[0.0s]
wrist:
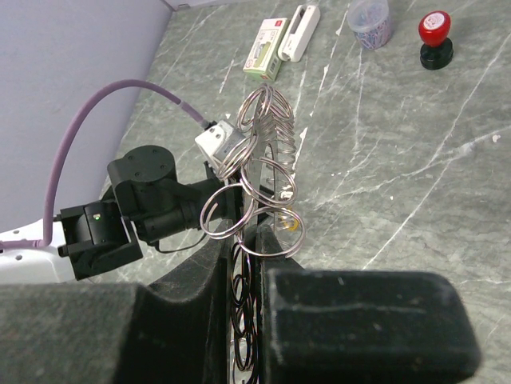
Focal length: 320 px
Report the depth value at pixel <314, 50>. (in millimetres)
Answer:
approximately 562 millimetres
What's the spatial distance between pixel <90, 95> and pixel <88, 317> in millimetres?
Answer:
approximately 843 millimetres
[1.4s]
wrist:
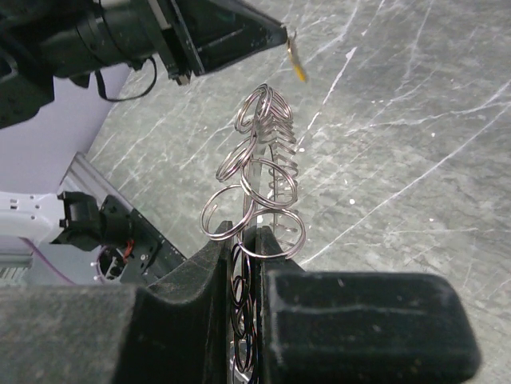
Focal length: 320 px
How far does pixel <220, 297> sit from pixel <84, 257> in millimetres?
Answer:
approximately 718 millimetres
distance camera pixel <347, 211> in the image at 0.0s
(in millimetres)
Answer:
approximately 456 millimetres
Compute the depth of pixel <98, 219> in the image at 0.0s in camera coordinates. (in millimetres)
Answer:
approximately 344 millimetres
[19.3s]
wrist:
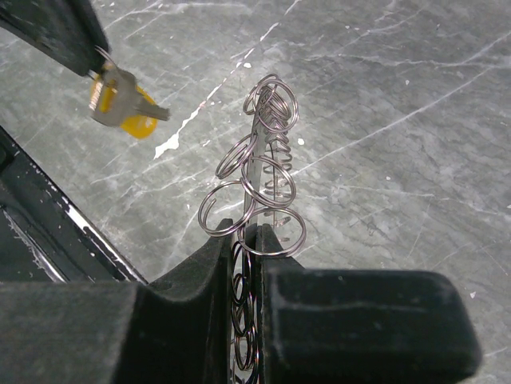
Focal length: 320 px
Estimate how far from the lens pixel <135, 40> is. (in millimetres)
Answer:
approximately 391 millimetres
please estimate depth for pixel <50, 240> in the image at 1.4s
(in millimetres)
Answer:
approximately 481 millimetres
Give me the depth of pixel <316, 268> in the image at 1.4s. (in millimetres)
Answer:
approximately 431 millimetres
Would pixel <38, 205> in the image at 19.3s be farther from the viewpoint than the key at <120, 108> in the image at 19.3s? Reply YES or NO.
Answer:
YES
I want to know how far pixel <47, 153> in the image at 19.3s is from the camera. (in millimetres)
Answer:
approximately 381 millimetres
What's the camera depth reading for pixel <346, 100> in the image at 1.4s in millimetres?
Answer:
approximately 464 millimetres
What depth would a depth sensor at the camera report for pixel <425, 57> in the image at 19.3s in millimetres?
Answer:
approximately 339 millimetres
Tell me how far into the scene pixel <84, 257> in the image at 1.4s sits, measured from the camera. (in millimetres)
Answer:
approximately 683 millimetres
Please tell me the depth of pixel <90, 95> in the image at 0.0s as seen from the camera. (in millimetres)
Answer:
approximately 740 millimetres
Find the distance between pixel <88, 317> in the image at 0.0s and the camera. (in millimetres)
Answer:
approximately 31 millimetres
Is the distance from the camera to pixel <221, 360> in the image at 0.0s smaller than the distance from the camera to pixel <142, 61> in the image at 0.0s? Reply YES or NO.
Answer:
YES
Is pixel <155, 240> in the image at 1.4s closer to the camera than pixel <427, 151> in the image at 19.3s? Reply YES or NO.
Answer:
NO
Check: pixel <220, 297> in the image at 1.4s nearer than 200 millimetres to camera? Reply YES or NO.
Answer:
YES
